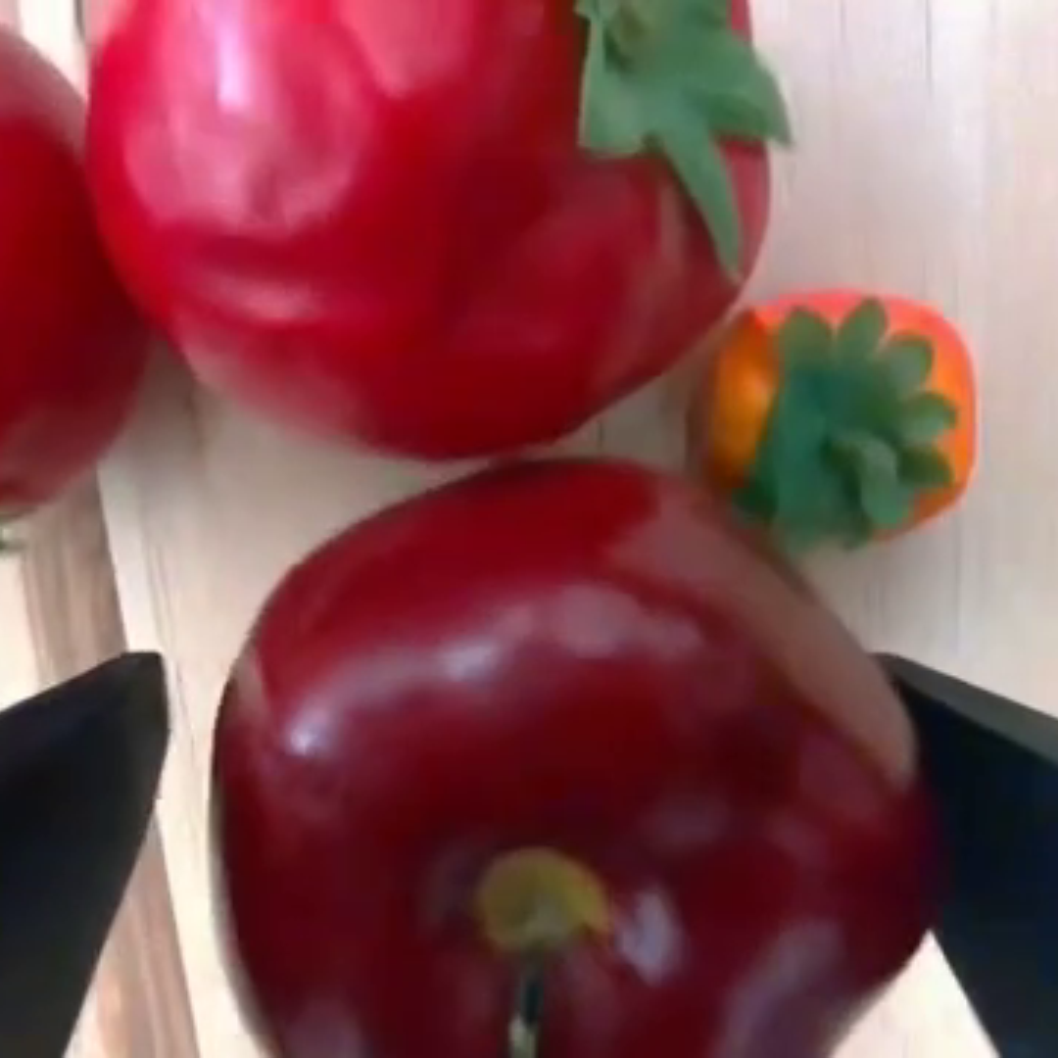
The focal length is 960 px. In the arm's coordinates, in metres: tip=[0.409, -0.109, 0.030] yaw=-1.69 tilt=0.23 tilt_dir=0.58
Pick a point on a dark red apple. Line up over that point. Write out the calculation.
Dark red apple: at (562, 765)
Going straight down, the gripper lands at: (520, 703)
Offset right in the image ≈ 0.005 m
Offset up in the image ≈ 0.008 m (measured in the arm's xy plane; from this camera angle, the point appears below the landing spot)
Image right, in the arm's axes = (cos(yaw), sin(yaw)) = (cos(-1.69), sin(-1.69)) = (-0.119, -0.993)
Image up, in the arm's axes = (-sin(yaw), cos(yaw)) = (0.993, -0.119)
Move = offset right × image right + offset up × image up = 0.005 × (-0.119, -0.993) + 0.008 × (0.993, -0.119) = (0.007, -0.006) m
New position = tip + move = (0.409, -0.109) + (0.007, -0.006) = (0.416, -0.115) m
Length of the move = √(0.007² + (-0.006)²) = 0.009 m
Lined up before moving (within 0.02 m)? 0.009 < 0.02, so yes
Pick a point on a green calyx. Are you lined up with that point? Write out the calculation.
Green calyx: at (844, 412)
Going straight down, the gripper lands at: (520, 703)
Offset right in the image ≈ 0.036 m
Offset up in the image ≈ 0.033 m
Image right, in the arm's axes = (cos(yaw), sin(yaw)) = (cos(-1.69), sin(-1.69)) = (-0.119, -0.993)
Image up, in the arm's axes = (-sin(yaw), cos(yaw)) = (0.993, -0.119)
Move = offset right × image right + offset up × image up = 0.036 × (-0.119, -0.993) + 0.033 × (0.993, -0.119) = (0.028, -0.040) m
New position = tip + move = (0.409, -0.109) + (0.028, -0.040) = (0.437, -0.149) m
Length of the move = √(0.028² + (-0.040)²) = 0.049 m
Lined up (within 0.02 m)? 0.049 ≥ 0.02, so no
